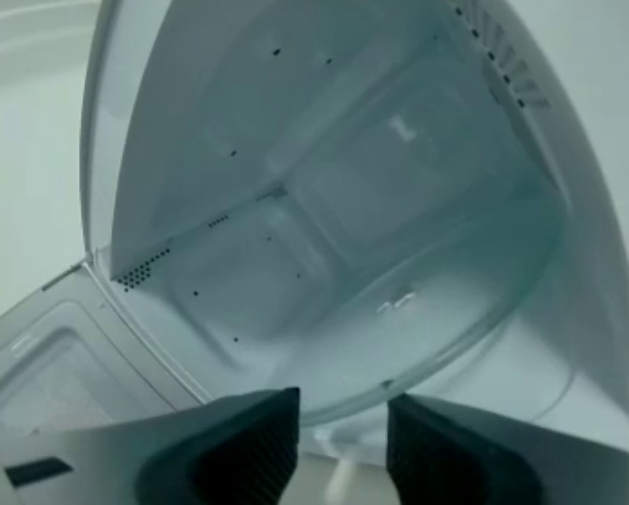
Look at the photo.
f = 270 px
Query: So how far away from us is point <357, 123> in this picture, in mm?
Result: 285 mm
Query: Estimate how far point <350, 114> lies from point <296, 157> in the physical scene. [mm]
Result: 81 mm
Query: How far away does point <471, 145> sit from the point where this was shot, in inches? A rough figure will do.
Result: 9 in
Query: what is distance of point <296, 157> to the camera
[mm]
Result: 317 mm
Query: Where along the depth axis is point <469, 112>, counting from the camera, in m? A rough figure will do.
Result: 0.22 m
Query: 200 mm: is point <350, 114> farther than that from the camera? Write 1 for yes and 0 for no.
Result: 1
